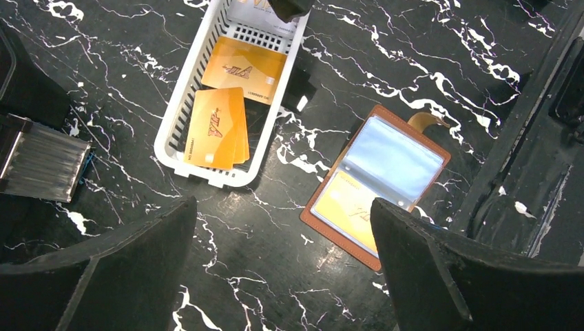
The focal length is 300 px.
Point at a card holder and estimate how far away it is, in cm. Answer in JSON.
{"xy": [390, 163], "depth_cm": 33.1}
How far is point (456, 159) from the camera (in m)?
0.361
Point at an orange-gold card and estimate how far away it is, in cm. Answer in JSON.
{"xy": [246, 65], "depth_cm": 34.6}
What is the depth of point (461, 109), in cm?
37.3
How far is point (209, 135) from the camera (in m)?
0.328
